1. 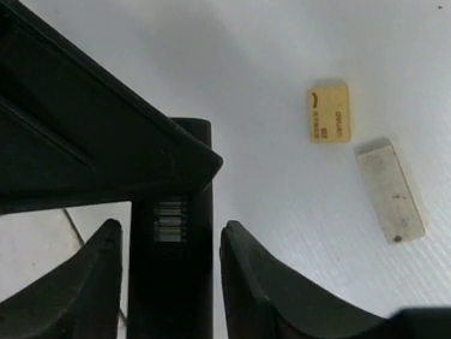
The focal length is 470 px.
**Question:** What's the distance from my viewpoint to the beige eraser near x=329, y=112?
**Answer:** Around 27.6 centimeters.

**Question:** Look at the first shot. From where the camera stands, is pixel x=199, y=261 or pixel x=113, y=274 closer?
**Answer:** Pixel x=113, y=274.

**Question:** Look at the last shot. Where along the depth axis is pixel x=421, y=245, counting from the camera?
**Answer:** Around 28.0 centimeters.

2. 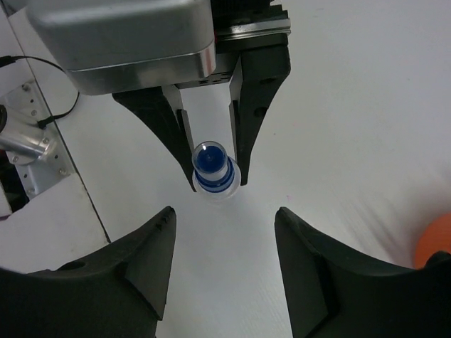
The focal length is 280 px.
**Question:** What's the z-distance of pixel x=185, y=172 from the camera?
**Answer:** Around 19.5 centimeters.

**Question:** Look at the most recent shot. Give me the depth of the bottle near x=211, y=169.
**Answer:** Around 13.6 centimeters.

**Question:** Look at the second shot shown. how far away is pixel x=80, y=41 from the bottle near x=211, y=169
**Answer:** Around 8.1 centimeters.

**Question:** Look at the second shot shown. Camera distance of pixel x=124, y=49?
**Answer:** Around 6.8 centimeters.

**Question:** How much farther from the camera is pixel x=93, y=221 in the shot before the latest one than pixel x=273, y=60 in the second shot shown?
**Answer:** 24.7 centimeters.

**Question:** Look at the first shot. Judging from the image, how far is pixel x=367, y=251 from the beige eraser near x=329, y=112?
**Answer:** Around 8.7 centimeters.

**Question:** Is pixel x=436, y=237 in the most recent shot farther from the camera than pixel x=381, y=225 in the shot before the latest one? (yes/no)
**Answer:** Yes.

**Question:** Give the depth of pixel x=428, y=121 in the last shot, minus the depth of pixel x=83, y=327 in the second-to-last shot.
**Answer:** 31.2 centimeters.

